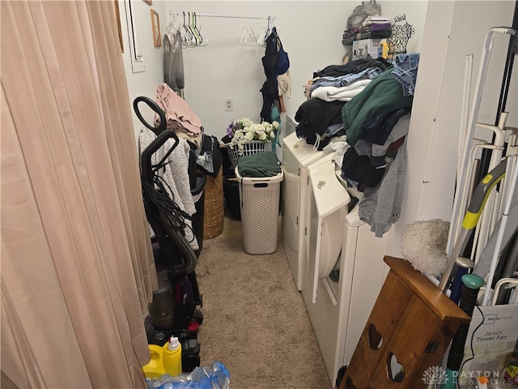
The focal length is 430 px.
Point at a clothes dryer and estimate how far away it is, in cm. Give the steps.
Location: (344, 256)
Edges: (331, 160), (334, 381)
Size in pixels = √((334 − 331)² + (381 − 160)²) = 221 px
Actual size ≈ 96.1 cm
Distance = focal length × actual size ÷ size in pixels = 430 × 96.1 ÷ 221 = 187.0 cm
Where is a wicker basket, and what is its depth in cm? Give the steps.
Location: (214, 207)
Edges: (211, 238), (220, 168)
Size in pixels = √((220 − 211)² + (238 − 168)²) = 71 px
Actual size ≈ 50.5 cm
Distance = focal length × actual size ÷ size in pixels = 430 × 50.5 ÷ 71 = 305.8 cm
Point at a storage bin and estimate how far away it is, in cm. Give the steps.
Location: (260, 212)
Edges: (259, 177), (260, 254)
Size in pixels = √((260 − 259)² + (254 − 177)²) = 77 px
Actual size ≈ 49.5 cm
Distance = focal length × actual size ÷ size in pixels = 430 × 49.5 ÷ 77 = 276.4 cm
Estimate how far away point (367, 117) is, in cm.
158.7
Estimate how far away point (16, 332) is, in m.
1.154
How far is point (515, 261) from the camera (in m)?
1.394
